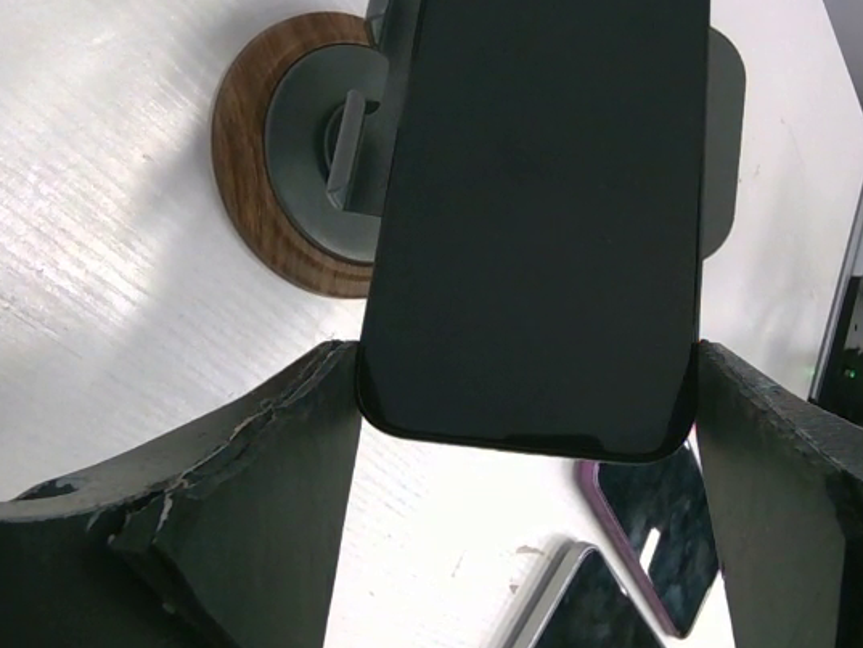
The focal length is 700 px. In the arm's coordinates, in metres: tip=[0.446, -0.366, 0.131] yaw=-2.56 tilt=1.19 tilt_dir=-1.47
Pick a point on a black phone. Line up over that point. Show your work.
Black phone: at (580, 616)
Going straight down, the gripper lands at: (529, 360)
Offset right in the image ≈ 0.146 m
Offset up in the image ≈ -0.119 m
Image right, in the arm's axes = (cos(yaw), sin(yaw)) = (cos(-2.56), sin(-2.56)) = (-0.836, -0.549)
Image up, in the arm's axes = (-sin(yaw), cos(yaw)) = (0.549, -0.836)
Move = offset right × image right + offset up × image up = 0.146 × (-0.836, -0.549) + (-0.119) × (0.549, -0.836) = (-0.187, 0.019) m
Target = tip + move = (0.446, -0.366) + (-0.187, 0.019) = (0.259, -0.347) m
Distance to move = √((-0.187)² + 0.019²) = 0.188 m
Already lined up (within 0.02 m)? 0.188 ≥ 0.02, so no
